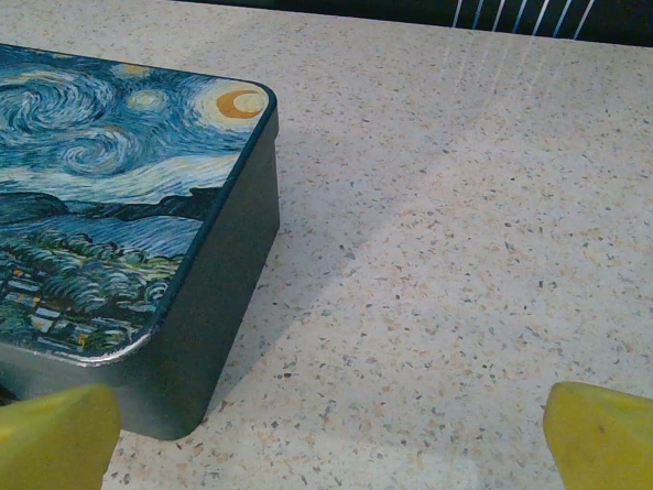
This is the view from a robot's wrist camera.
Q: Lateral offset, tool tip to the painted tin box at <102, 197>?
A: 7.2 cm to the left
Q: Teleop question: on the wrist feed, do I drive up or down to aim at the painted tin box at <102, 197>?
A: Up
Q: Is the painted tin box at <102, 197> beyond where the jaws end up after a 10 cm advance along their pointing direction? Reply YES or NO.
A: NO
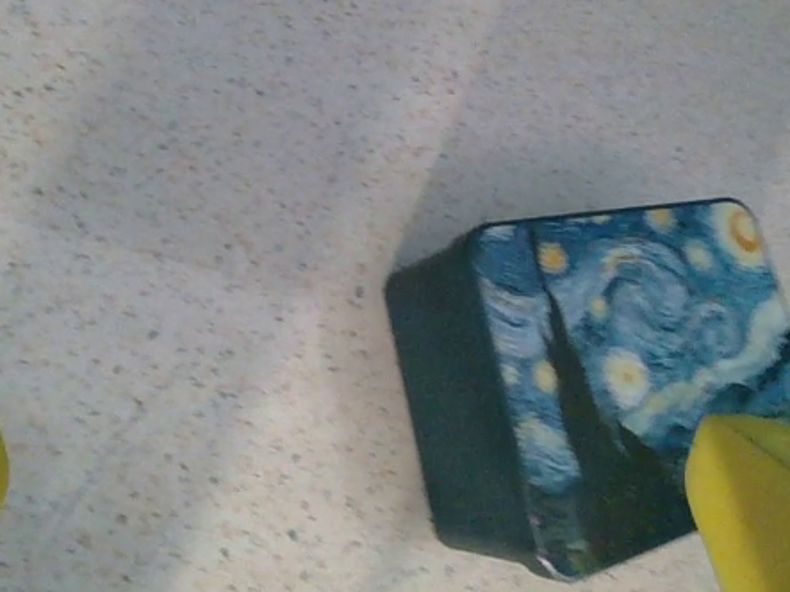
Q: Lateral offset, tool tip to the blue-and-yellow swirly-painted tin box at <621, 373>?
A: 10.9 cm to the right
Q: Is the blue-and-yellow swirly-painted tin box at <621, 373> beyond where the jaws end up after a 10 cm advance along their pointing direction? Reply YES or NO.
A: YES
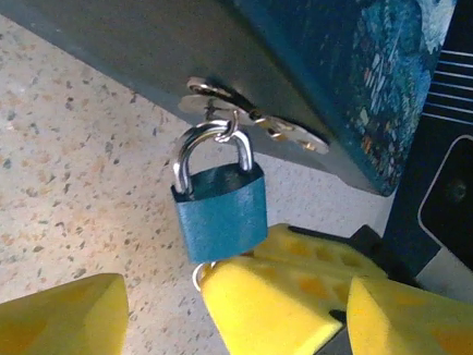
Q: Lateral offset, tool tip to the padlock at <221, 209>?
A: 0.4 cm to the left
